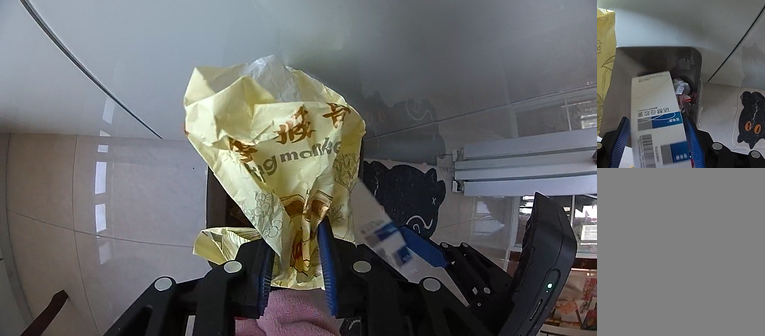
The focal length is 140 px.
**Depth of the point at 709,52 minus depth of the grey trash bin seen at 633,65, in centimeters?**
-6.0

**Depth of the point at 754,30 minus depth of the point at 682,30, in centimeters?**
-3.1

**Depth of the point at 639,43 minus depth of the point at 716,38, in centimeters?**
4.0

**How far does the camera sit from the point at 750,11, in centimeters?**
12.8

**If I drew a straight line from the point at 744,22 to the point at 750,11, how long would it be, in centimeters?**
2.4

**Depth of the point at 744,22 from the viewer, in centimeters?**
15.2

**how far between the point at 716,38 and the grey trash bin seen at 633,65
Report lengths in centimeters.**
21.2

